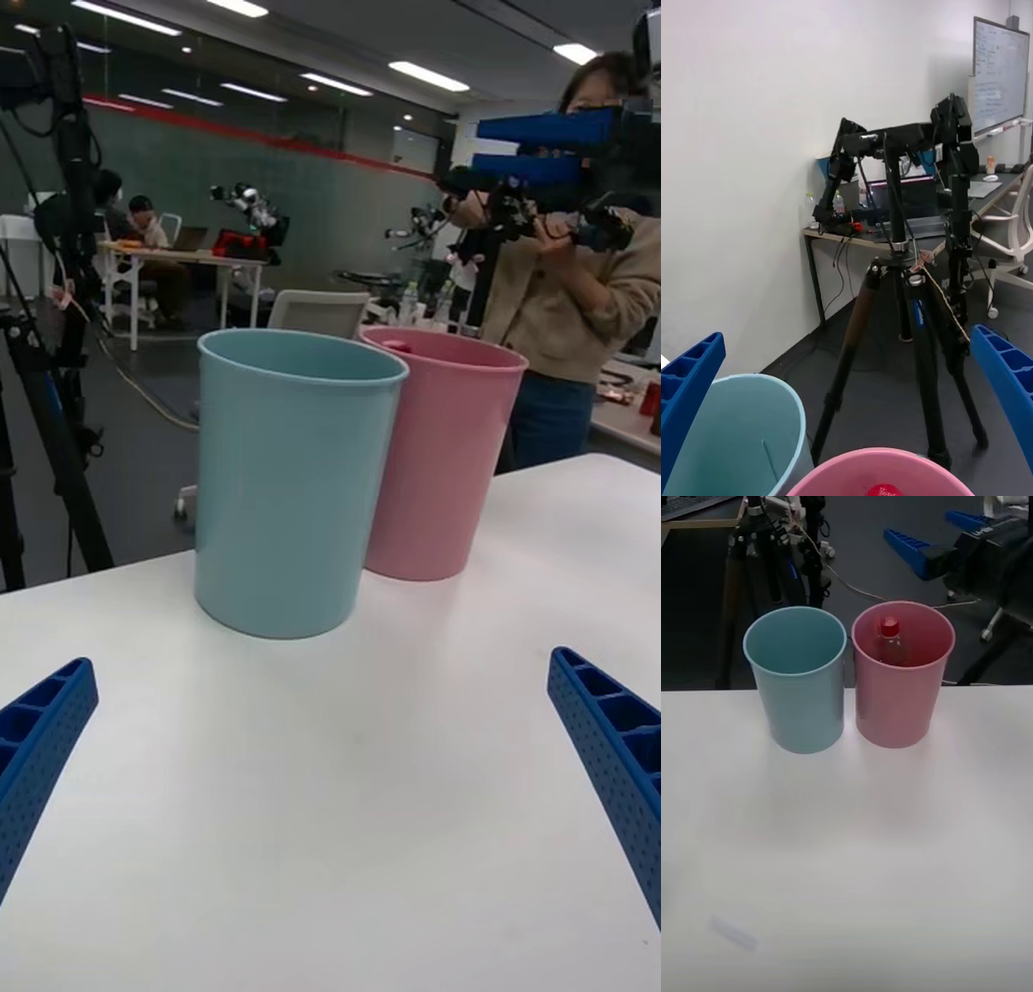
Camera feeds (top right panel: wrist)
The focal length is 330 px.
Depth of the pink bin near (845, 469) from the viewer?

27 cm

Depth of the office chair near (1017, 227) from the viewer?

190 cm

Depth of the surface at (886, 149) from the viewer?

65 cm

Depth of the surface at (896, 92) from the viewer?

233 cm

